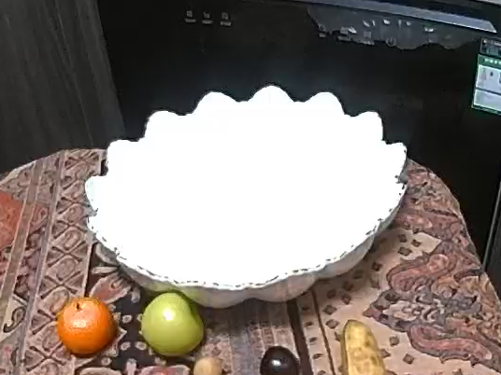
Q: Which half, top or bottom, does the green apple occupy after the frame is given a three-quarter turn anticlockwise?
A: top
Q: Compared with the right side of the image, does the left side show less or more of the green apple?
A: more
